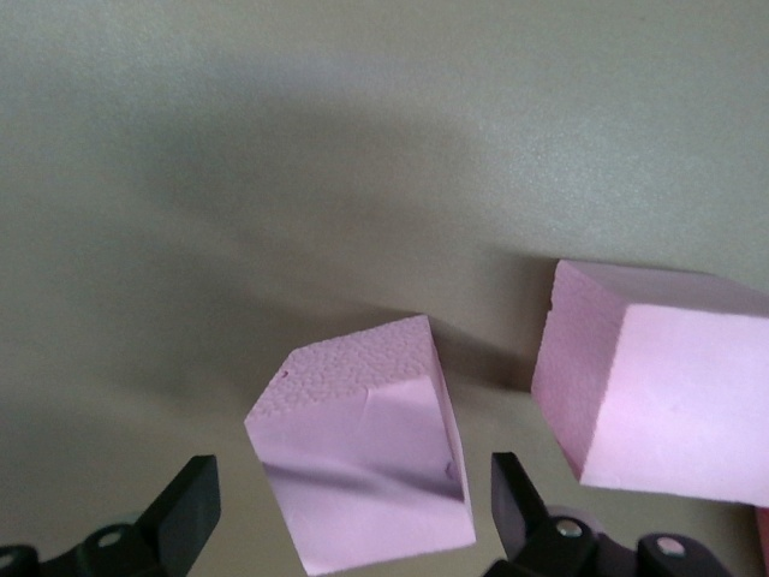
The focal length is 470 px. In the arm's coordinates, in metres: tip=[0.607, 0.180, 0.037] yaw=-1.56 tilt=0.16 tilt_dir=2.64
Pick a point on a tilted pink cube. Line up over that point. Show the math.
Tilted pink cube: pixel (361, 463)
Spot straight below the gripper: (356, 459)
Offset right in the picture ≈ 0.004 m
Offset up in the picture ≈ 0.015 m
Picture right, in the arm's axes = (cos(yaw), sin(yaw)) = (cos(-1.56), sin(-1.56)) = (0.011, -1.000)
Picture up, in the arm's axes = (-sin(yaw), cos(yaw)) = (1.000, 0.011)
Move = offset right * picture right + offset up * picture up = 0.004 * (0.011, -1.000) + 0.015 * (1.000, 0.011) = (0.015, -0.004) m
New position = tip + move = (0.607, 0.180) + (0.015, -0.004) = (0.622, 0.176) m
Length of the move = sqrt(0.015^2 + (-0.004)^2) = 0.016 m
Already lined up (within 0.02 m)? 0.016 < 0.02, so yes
